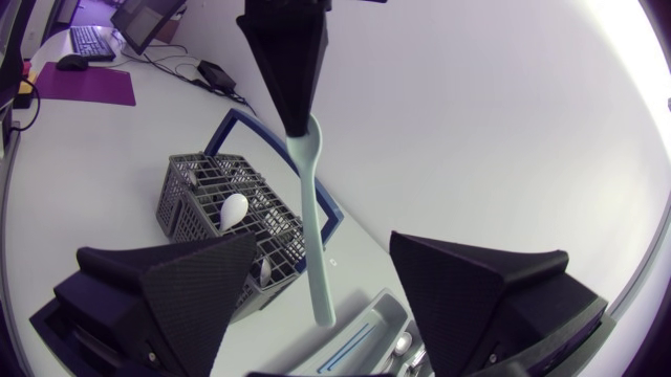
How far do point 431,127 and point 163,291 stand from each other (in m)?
0.75

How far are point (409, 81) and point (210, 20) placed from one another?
1.43m

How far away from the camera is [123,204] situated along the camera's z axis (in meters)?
0.27

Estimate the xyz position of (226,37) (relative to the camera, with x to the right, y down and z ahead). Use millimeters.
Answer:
(-576, -814, 1132)

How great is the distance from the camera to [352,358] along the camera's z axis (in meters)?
0.32

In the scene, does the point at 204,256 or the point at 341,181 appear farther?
the point at 341,181

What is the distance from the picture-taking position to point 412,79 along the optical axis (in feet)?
2.26

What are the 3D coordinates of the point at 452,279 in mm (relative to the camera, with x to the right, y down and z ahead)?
(36, 29, 56)

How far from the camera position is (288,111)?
138mm

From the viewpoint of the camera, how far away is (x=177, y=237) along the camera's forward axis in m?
0.28

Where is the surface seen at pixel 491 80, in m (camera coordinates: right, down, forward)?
(0.511, -0.299, 0.564)

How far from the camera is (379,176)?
754 millimetres

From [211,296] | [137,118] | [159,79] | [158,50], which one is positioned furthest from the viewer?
[158,50]

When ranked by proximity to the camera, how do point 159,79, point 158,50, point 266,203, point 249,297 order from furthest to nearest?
point 158,50
point 159,79
point 266,203
point 249,297

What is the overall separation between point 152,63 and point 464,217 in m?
1.29

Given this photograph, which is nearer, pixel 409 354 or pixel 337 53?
pixel 409 354

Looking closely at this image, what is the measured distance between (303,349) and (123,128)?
56.7 centimetres

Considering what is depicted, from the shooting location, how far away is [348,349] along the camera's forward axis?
0.33m

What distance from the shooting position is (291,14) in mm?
102

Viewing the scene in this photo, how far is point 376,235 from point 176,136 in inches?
26.19

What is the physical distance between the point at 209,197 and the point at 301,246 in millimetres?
133

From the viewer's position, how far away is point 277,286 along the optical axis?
22.9cm

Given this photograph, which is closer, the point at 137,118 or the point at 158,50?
the point at 137,118
